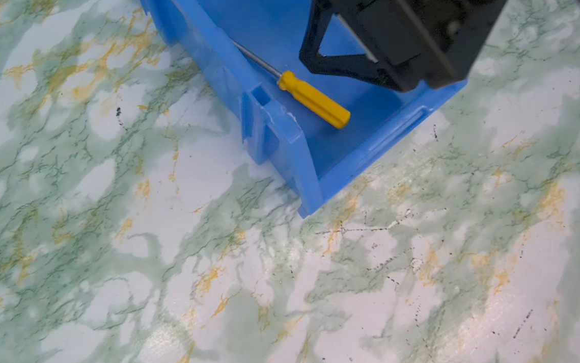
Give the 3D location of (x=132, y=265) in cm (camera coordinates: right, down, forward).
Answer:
(-13.3, 6.6, 26.8)

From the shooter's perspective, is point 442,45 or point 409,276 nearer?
point 442,45

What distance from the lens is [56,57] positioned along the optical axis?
0.294 meters

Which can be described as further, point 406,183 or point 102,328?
point 406,183

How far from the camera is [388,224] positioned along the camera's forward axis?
12.16 inches

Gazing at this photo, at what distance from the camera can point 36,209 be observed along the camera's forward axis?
0.265m

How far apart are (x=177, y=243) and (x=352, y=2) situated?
0.683 ft

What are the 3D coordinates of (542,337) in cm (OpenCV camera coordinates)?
(20.3, 12.1, 30.6)

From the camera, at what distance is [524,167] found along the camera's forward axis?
337mm

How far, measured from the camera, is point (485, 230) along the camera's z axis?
319 millimetres

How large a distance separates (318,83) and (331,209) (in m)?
0.109

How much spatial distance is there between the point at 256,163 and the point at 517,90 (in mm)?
251

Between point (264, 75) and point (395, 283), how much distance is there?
0.676ft

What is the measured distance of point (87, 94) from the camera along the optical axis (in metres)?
0.292

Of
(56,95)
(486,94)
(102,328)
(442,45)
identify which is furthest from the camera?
(486,94)

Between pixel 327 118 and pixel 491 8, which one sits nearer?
pixel 491 8

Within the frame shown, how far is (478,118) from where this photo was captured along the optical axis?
342mm

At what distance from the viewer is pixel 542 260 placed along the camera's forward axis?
1.050 ft

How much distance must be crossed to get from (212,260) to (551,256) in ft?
0.940

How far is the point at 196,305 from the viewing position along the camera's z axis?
10.64 inches

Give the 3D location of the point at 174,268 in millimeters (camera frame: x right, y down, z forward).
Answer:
(-97, 68, 273)

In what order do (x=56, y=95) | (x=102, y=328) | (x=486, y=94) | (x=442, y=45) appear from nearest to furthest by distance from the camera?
(x=442, y=45)
(x=102, y=328)
(x=56, y=95)
(x=486, y=94)

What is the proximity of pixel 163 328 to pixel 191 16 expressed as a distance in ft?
0.711
